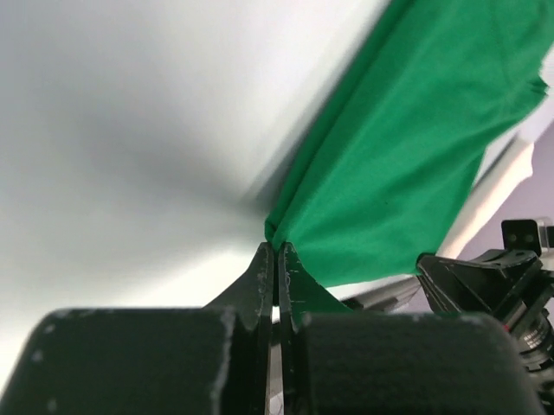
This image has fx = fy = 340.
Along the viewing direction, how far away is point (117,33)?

Roughly 7.3 centimeters.

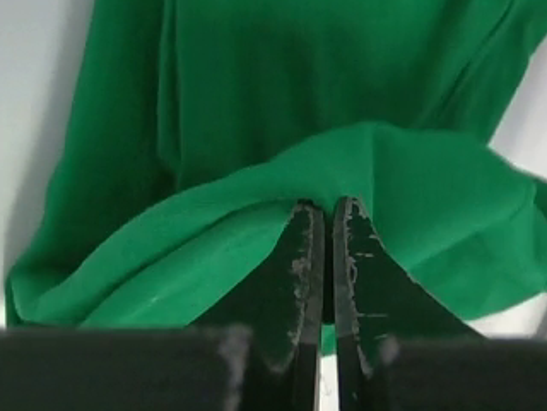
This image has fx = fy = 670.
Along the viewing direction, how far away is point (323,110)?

Roughly 27.7 centimeters.

